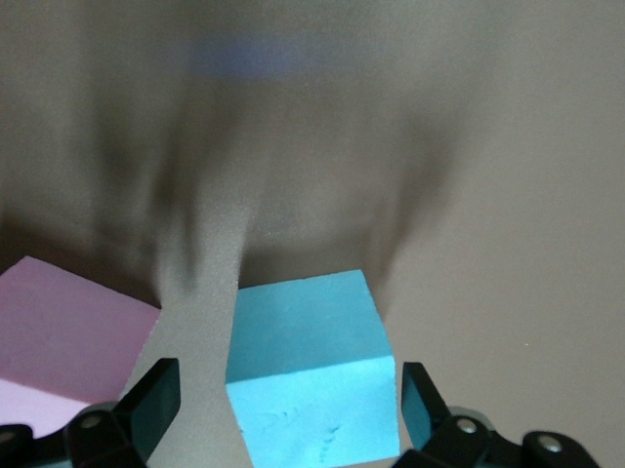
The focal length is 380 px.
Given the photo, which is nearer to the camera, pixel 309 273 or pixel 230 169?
pixel 230 169

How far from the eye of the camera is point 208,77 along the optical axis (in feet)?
0.46

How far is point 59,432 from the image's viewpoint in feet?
0.35

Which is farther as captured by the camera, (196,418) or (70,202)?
(196,418)

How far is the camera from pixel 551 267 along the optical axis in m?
0.19

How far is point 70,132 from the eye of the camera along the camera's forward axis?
145 millimetres

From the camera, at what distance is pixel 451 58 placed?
5.71 inches

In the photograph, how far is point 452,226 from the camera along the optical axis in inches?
6.99

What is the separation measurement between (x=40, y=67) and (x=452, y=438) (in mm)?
180

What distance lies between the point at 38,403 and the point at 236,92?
5.13 inches

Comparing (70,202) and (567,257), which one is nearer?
(70,202)

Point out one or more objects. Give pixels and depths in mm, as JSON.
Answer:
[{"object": "lone light blue block", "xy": [312, 375], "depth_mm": 133}]

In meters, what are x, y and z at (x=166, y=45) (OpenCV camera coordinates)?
(-0.054, -0.069, 0.135)

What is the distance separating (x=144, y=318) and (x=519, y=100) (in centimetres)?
18.9

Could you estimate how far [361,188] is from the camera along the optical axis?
0.17 m

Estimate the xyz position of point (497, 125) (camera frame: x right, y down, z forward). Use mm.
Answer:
(76, -48, 158)

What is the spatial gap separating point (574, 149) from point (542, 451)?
0.13 metres

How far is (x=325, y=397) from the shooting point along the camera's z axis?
0.14 m
